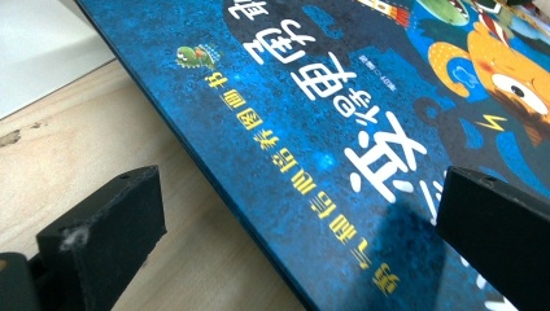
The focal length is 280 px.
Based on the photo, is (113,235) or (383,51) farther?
(383,51)

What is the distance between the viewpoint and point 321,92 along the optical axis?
0.103 meters

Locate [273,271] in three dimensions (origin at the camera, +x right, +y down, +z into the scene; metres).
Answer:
(0.000, 0.050, 0.119)

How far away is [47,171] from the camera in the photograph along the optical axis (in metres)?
0.110

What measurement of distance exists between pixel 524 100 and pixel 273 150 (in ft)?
0.514

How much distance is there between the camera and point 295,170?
84 mm

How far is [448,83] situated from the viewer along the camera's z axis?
0.136 meters

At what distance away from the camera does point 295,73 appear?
0.340ft

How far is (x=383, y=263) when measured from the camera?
0.077m

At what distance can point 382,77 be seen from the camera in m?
0.120

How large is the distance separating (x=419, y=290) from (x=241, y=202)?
0.054m

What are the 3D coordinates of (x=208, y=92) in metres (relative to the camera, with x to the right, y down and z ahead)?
(-0.021, -0.020, 0.089)

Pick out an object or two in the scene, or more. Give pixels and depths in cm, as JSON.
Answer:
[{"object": "blue book", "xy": [311, 110], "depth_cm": 9.7}]

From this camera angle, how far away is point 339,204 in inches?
3.24

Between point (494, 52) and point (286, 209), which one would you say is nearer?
point (286, 209)

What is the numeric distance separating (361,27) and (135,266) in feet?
0.460

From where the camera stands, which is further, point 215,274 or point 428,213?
point 215,274

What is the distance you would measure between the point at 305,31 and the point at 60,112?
0.113 meters
